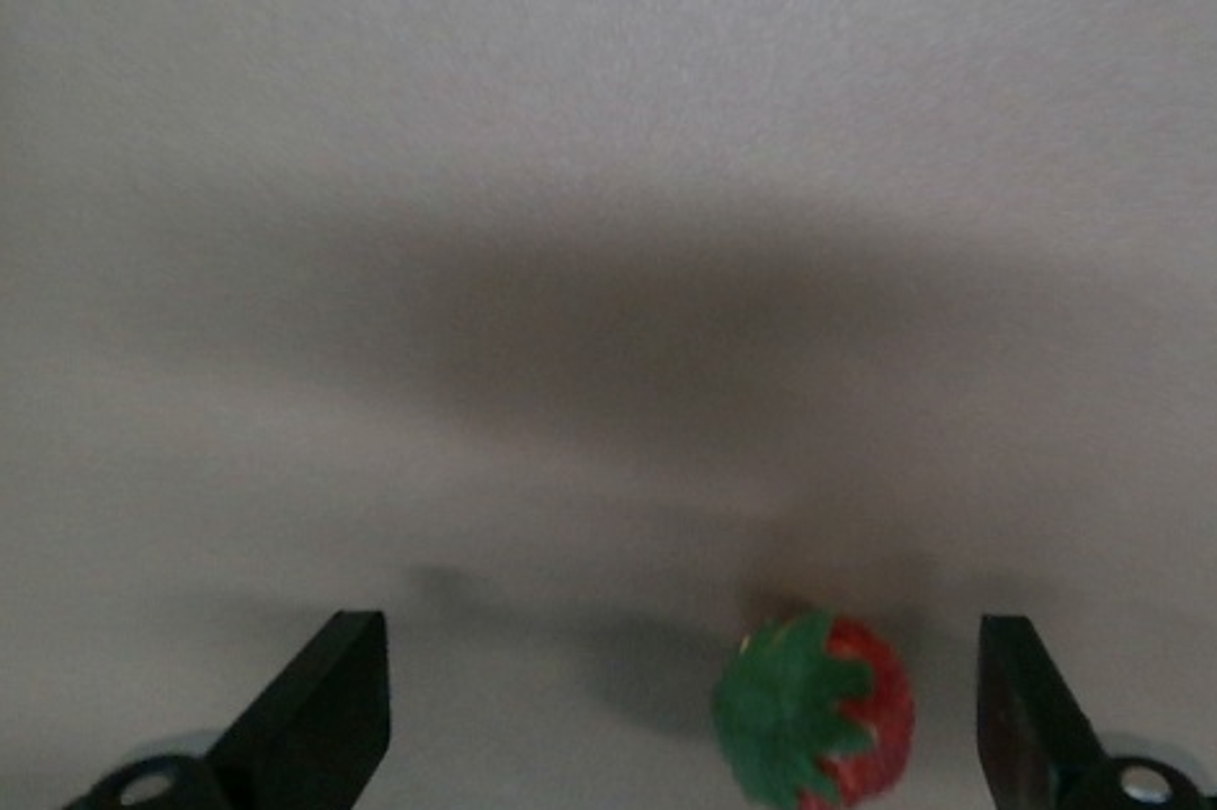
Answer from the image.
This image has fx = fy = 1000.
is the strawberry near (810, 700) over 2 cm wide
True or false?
True
